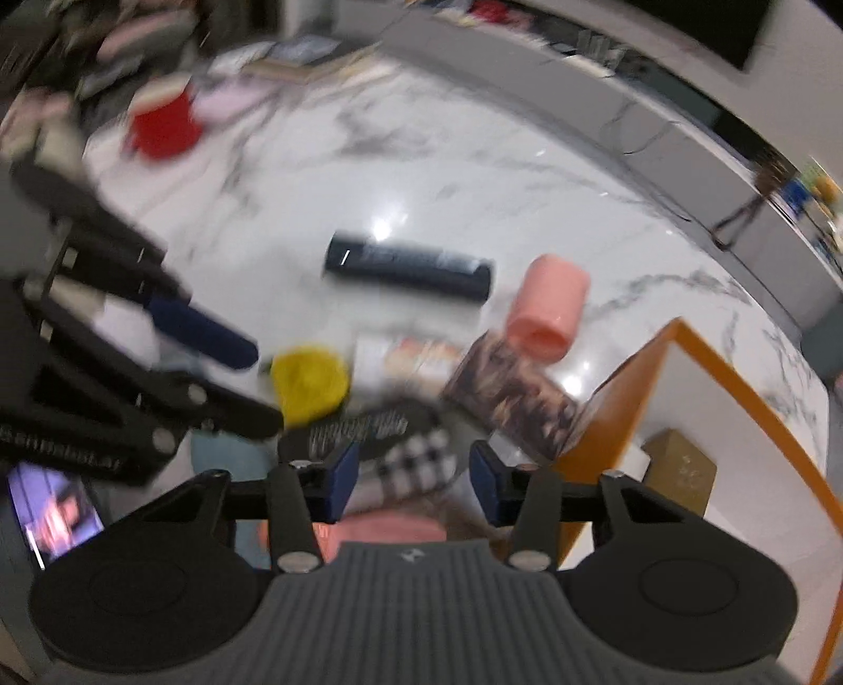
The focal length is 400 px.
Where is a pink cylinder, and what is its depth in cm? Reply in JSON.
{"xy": [547, 306], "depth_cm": 27.6}
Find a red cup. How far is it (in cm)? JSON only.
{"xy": [163, 127], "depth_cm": 34.7}
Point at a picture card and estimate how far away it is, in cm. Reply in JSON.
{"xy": [516, 400], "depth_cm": 25.6}
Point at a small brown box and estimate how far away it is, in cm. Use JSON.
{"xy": [679, 470], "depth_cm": 22.6}
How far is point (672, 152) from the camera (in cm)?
120.1
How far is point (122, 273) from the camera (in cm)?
12.0
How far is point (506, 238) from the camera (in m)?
0.385
